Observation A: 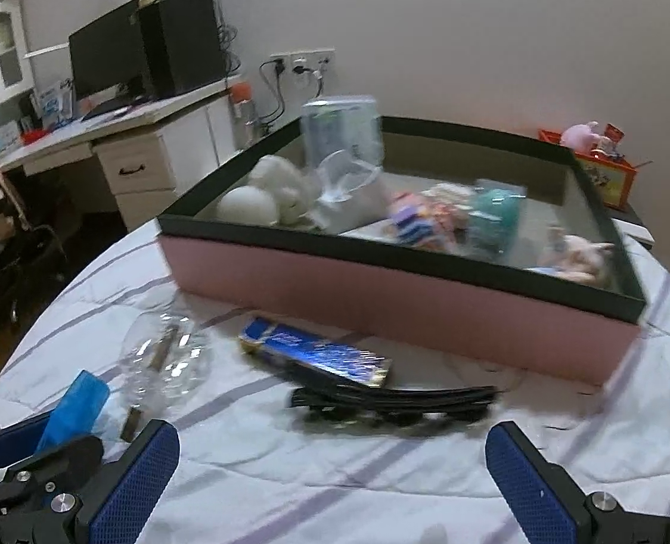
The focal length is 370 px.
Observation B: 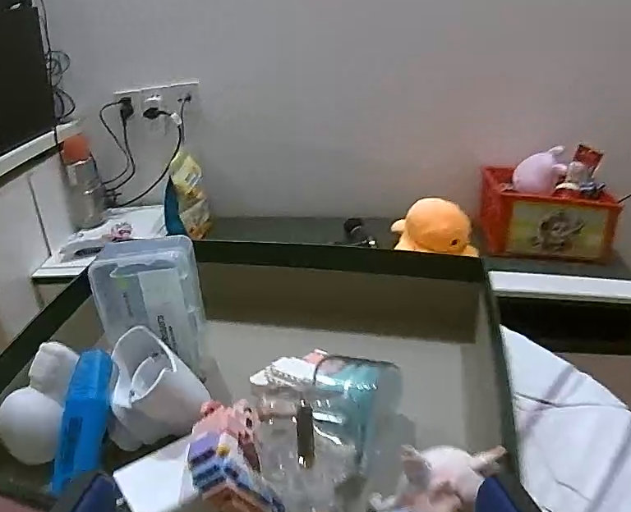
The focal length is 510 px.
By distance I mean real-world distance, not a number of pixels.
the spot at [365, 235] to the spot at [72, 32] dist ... 989 millimetres
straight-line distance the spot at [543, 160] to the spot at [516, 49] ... 303 millimetres
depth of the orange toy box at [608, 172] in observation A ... 908 millimetres
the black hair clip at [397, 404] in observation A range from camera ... 148 millimetres
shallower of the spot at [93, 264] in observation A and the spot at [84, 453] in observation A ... The spot at [84, 453] in observation A
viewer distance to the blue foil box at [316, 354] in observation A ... 176 millimetres
